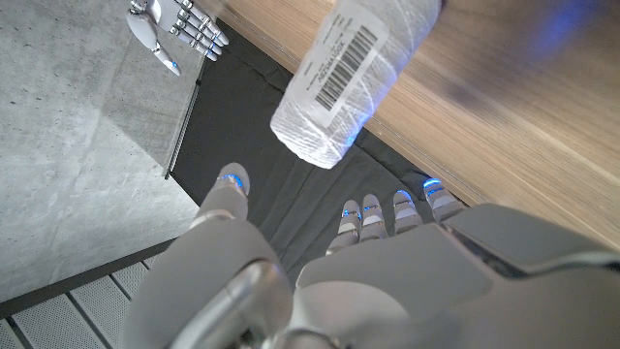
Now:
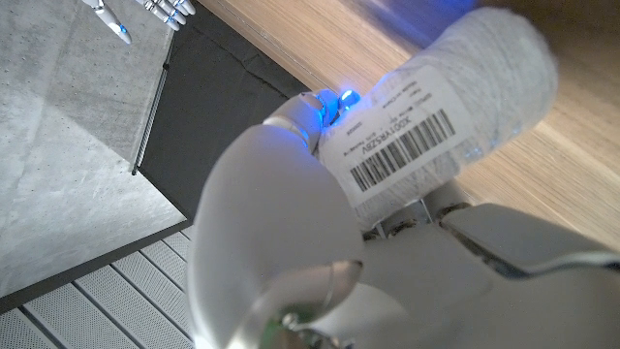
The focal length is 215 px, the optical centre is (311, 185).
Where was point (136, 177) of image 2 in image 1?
[168, 182]
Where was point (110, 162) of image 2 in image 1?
[148, 166]
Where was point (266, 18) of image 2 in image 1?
[281, 32]
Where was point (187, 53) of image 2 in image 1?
[217, 70]
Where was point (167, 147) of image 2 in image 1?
[196, 154]
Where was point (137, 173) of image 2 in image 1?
[169, 177]
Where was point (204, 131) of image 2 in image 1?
[229, 138]
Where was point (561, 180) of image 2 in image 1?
[518, 146]
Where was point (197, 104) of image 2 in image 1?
[223, 114]
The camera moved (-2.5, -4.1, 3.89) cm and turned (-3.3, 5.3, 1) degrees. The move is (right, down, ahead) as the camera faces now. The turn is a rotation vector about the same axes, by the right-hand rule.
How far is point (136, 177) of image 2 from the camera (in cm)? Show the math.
In image 1: (168, 182)
Lens distortion: small
Without the rotation = (168, 182) rotated by (3.3, -5.3, -1) degrees = (137, 172)
Parallax in y = 172 - 177 = -5 px, too small to triangulate
Estimated depth ≈ 128.3 cm
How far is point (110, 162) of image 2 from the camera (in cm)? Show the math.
In image 1: (148, 166)
Lens distortion: small
Without the rotation = (148, 166) rotated by (3.3, -5.3, -1) degrees = (112, 155)
Parallax in y = 155 - 162 = -7 px, too small to triangulate
Estimated depth ≈ 108.4 cm
